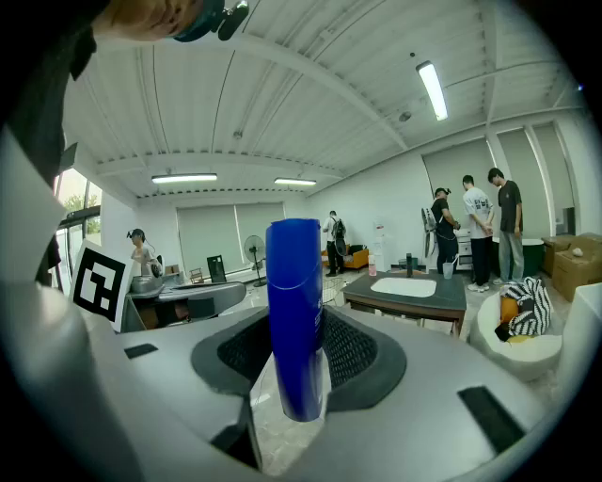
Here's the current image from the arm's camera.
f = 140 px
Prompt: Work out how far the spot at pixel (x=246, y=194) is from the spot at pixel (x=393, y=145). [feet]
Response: ~13.8 feet

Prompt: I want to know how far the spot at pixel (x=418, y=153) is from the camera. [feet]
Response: ~7.4 feet

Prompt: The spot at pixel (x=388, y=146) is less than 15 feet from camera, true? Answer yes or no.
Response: yes

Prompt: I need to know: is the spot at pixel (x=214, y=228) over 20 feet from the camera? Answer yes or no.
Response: no

